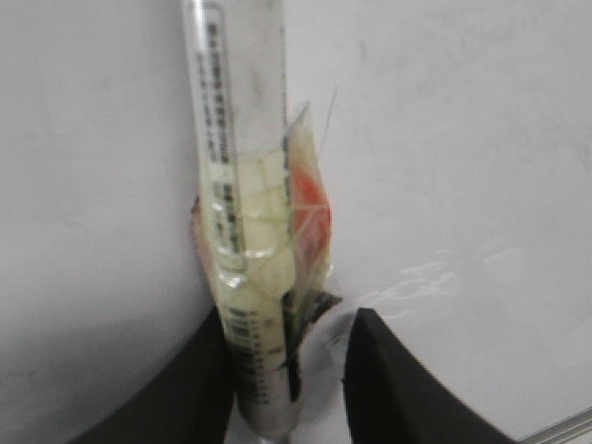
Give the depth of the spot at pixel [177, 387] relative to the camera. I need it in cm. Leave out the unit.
7.9
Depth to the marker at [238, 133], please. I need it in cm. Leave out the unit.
7.4
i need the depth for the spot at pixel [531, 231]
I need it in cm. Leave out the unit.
13.0
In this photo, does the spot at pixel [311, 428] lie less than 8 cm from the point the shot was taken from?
No.
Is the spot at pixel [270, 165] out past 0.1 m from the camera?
No.
